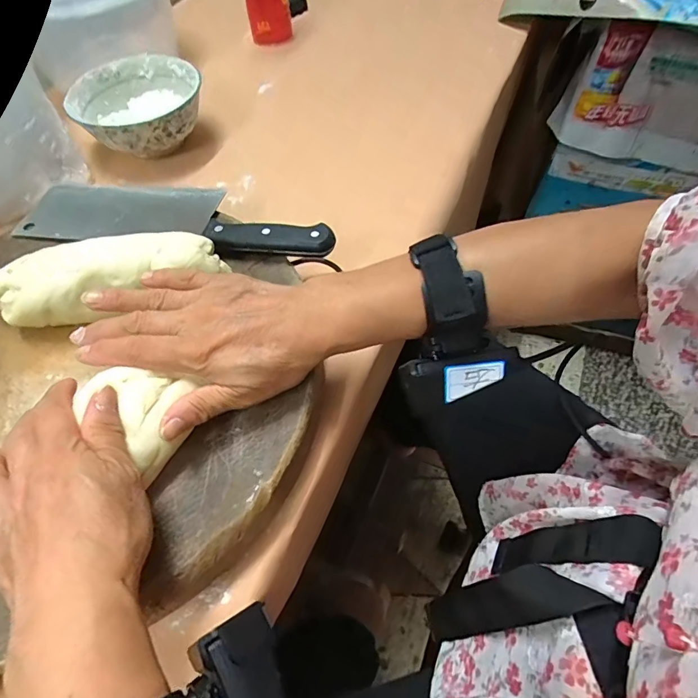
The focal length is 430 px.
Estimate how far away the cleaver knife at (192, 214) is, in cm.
38.2
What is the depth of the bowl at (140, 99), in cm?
50.3
